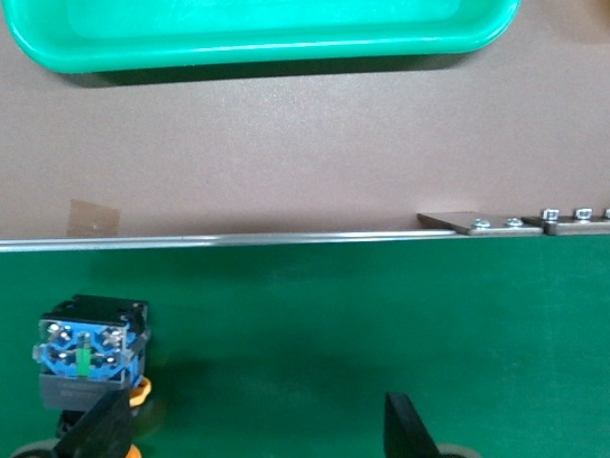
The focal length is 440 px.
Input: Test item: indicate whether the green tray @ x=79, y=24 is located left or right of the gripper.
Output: Left.
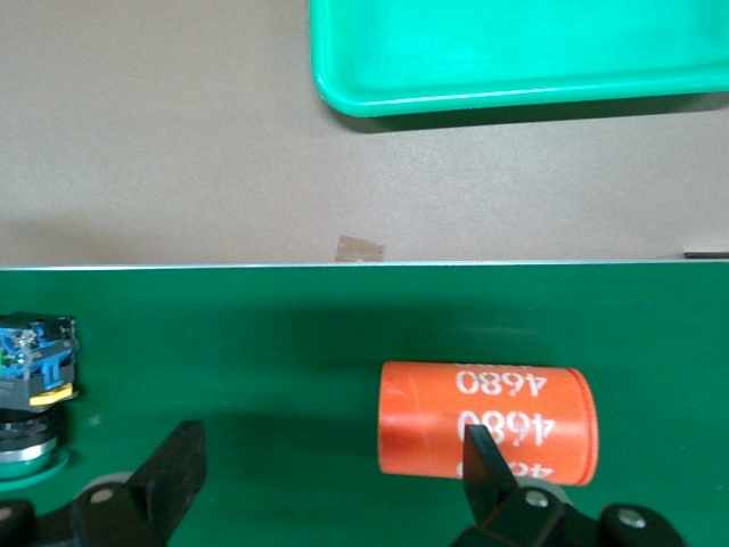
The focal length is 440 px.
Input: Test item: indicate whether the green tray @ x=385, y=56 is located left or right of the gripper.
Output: Right.
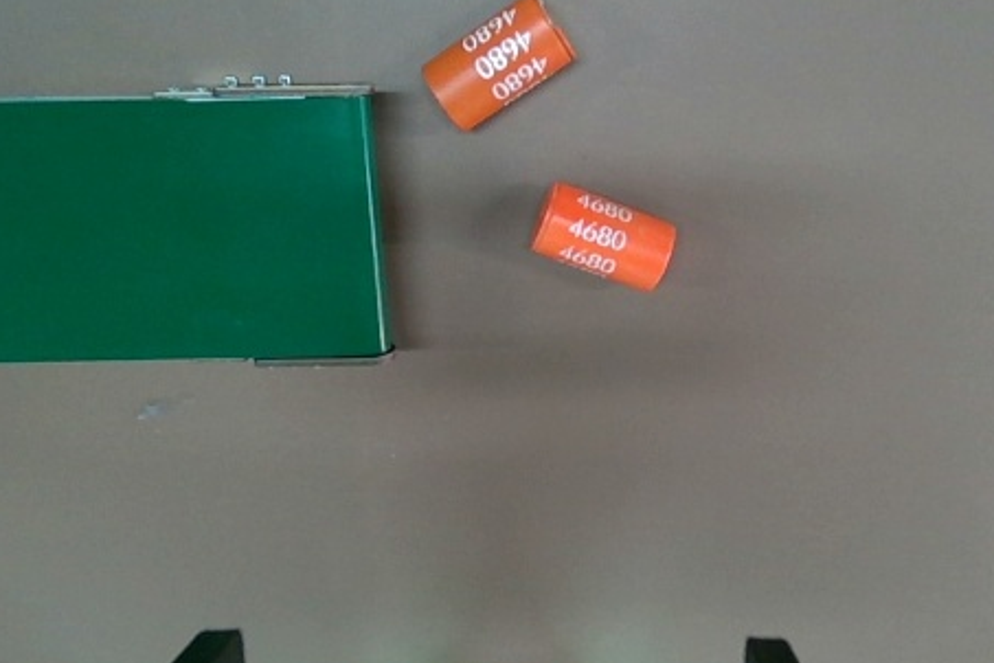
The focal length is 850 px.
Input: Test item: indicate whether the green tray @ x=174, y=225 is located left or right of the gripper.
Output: Left.
